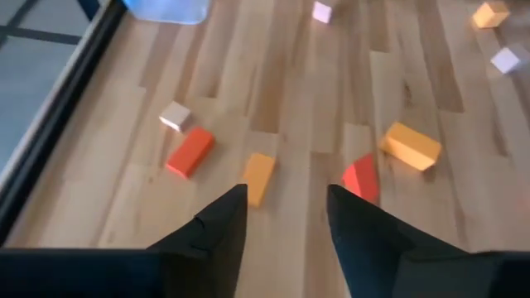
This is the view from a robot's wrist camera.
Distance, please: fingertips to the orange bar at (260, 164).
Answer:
21.2 centimeters
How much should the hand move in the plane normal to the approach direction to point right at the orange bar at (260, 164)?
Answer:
1.9 centimeters to the left, 6.8 centimeters down
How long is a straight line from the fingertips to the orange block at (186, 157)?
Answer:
23.7 centimeters
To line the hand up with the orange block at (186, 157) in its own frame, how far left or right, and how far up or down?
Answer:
10.7 centimeters to the left, 6.1 centimeters down
